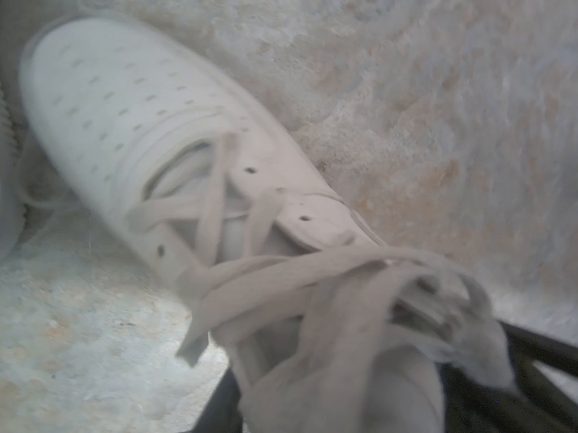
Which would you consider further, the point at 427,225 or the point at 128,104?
the point at 427,225

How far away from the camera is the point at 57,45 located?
10.0 centimetres

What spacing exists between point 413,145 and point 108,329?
0.736 ft

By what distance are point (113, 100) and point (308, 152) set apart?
10.5 centimetres

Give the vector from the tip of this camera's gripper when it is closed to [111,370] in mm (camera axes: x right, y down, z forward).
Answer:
(-99, 30, 41)

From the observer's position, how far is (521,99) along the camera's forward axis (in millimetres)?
198

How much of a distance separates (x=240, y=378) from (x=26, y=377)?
0.156 metres

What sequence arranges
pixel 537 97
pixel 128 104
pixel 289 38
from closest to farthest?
pixel 128 104 → pixel 289 38 → pixel 537 97

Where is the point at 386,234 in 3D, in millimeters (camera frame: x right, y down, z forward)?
(68, 12, 173)

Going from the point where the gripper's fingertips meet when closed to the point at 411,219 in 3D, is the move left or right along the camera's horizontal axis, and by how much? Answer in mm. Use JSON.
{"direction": "right", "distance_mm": 91}

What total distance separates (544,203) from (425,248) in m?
0.113

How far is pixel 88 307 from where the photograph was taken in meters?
0.130

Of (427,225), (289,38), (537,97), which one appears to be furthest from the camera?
(537,97)

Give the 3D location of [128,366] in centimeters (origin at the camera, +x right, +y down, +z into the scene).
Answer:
(-9.5, 8.3, 13.5)

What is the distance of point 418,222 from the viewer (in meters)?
0.179

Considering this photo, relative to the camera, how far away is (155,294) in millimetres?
138

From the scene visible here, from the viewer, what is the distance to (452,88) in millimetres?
183

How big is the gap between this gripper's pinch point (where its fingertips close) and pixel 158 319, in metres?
0.087

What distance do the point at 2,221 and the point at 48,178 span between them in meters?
0.029

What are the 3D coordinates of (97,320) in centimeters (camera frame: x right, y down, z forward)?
(-11.0, 5.6, 13.1)

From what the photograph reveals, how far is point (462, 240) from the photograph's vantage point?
18.8cm

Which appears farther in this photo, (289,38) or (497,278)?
(497,278)

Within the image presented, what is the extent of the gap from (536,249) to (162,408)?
0.297 metres

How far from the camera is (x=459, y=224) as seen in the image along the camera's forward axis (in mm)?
187

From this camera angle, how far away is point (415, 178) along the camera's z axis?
0.584 ft

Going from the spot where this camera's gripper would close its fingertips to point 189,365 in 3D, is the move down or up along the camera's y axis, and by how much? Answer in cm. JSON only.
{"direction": "down", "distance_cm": 3.0}

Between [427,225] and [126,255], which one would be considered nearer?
[126,255]
